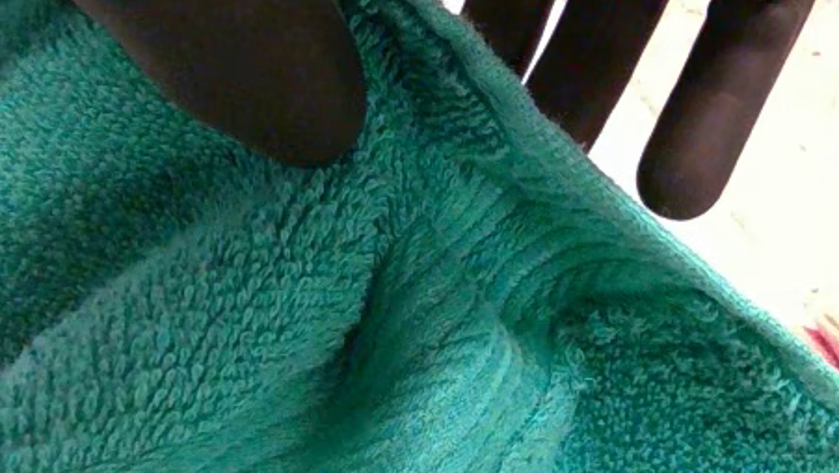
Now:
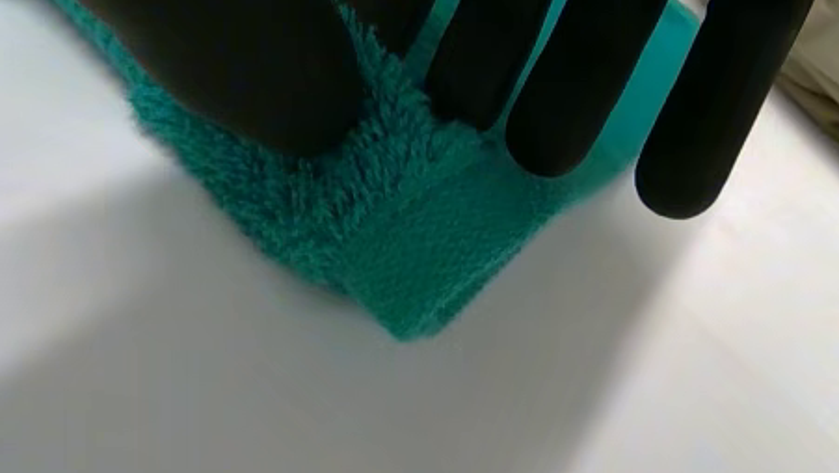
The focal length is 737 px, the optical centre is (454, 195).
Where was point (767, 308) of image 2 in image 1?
out of view
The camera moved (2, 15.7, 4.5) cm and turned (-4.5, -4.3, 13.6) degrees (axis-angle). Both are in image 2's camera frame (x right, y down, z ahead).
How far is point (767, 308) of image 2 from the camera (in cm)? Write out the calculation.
Match in image 1: out of view, so can't triangulate
Depth ≈ 17.7 cm
